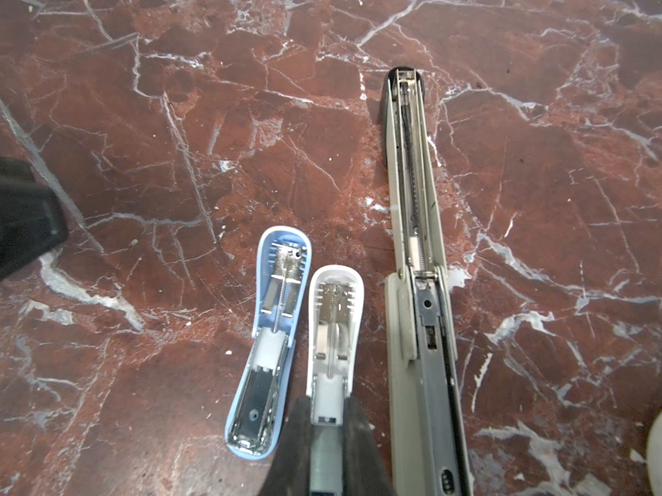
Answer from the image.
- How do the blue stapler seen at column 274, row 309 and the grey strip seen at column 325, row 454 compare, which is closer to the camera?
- the grey strip
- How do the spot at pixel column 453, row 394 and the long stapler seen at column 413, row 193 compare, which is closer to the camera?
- the spot at pixel column 453, row 394
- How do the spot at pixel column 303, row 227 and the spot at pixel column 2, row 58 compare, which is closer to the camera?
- the spot at pixel column 303, row 227
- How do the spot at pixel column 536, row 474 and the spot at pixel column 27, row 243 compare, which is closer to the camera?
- the spot at pixel column 27, row 243
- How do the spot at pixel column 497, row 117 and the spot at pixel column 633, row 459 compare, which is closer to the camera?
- the spot at pixel column 633, row 459
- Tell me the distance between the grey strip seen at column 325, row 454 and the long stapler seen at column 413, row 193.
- approx. 132 mm
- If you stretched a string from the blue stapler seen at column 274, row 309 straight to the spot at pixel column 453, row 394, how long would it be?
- approx. 95 mm
